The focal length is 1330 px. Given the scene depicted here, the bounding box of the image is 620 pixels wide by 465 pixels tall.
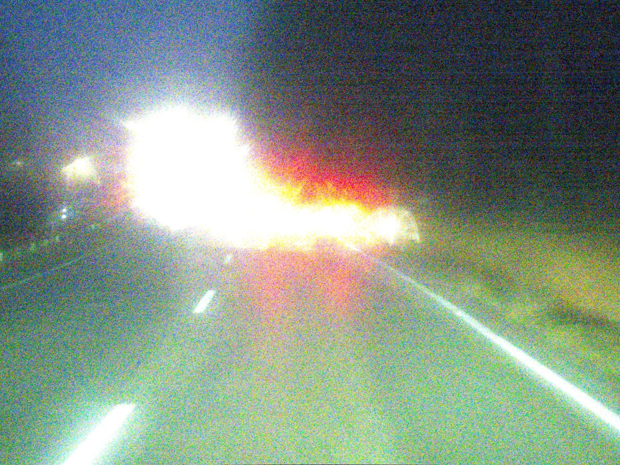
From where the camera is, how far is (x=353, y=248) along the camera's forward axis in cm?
3034

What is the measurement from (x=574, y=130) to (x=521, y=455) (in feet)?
111

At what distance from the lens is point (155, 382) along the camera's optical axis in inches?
443

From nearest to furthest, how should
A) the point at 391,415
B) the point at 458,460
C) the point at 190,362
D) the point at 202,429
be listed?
the point at 458,460, the point at 202,429, the point at 391,415, the point at 190,362

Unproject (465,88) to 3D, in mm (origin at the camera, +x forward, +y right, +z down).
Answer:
(49794, 5836, -5353)

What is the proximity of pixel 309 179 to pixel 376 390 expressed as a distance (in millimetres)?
19774

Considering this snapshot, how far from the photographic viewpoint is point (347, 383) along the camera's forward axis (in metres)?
11.1

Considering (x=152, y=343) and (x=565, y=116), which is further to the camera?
(x=565, y=116)

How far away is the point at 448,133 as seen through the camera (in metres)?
56.9

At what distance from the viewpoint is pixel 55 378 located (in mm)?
11156

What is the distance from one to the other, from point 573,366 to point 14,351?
535cm

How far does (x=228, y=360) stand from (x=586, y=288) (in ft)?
27.8

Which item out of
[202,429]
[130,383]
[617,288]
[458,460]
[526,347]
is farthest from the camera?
[617,288]

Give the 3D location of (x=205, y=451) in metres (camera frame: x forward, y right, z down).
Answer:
(8.20, -0.65, 1.34)

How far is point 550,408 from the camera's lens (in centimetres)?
980

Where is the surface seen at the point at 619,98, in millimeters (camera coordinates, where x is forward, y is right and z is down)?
(37833, 8847, -3808)

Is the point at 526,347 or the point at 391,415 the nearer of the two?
the point at 391,415

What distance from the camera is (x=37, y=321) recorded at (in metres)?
16.0

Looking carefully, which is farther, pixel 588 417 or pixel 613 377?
pixel 613 377

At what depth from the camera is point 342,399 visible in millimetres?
10149

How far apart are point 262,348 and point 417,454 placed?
578 centimetres

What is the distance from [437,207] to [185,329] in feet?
90.4

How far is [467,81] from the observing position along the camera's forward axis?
163 feet
